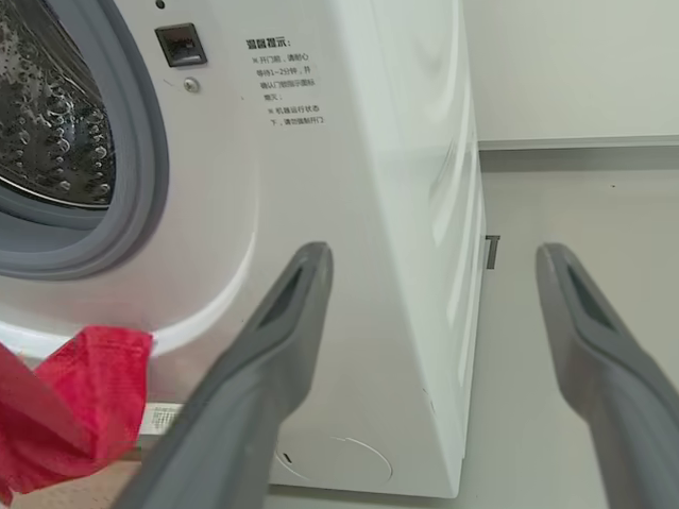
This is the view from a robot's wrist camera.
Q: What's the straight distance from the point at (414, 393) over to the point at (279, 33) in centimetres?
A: 28.7 centimeters
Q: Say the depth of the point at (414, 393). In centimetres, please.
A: 41.9 centimeters
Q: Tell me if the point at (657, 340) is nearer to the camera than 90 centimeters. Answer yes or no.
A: yes
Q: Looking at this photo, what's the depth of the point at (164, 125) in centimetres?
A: 33.7 centimeters
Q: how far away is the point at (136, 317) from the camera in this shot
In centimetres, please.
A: 46.6 centimeters
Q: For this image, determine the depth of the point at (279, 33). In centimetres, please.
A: 25.7 centimeters
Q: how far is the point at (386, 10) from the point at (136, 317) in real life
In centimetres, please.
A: 32.3 centimeters
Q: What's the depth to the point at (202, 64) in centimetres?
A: 29.9 centimeters
